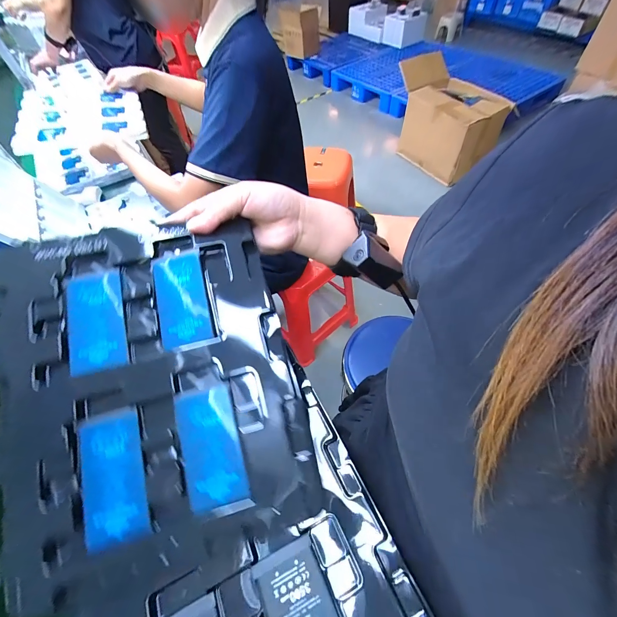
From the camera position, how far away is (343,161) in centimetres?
142.7

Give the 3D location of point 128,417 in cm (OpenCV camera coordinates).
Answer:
(-14.0, 8.5, 22.8)

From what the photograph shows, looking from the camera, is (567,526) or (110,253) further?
(110,253)

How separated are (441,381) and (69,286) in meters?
0.304

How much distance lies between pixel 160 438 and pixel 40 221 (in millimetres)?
685

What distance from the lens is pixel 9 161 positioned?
69.0 centimetres

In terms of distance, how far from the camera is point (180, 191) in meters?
0.577

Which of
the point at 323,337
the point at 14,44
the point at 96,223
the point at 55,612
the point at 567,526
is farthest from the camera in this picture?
the point at 14,44

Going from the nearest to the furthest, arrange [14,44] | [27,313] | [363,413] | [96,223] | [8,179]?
[27,313] < [363,413] < [8,179] < [96,223] < [14,44]

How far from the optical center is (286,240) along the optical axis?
11.58 inches

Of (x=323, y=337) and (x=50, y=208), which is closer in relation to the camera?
(x=50, y=208)

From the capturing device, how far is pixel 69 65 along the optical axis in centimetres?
141.8

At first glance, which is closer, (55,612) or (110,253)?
(55,612)

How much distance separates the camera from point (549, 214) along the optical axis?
5.81 inches

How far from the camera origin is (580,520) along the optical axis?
0.120m

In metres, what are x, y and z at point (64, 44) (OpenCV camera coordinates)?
(-1.056, -1.140, 1.261)

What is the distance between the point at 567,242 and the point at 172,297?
0.270 metres

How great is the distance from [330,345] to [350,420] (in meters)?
0.928

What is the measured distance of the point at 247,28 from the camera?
502 mm

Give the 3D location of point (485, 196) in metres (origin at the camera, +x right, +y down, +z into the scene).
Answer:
(0.109, -0.069, 0.180)

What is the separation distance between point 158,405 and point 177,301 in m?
0.086

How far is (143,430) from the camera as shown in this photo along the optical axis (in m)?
0.226

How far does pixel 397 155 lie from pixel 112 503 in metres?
2.332
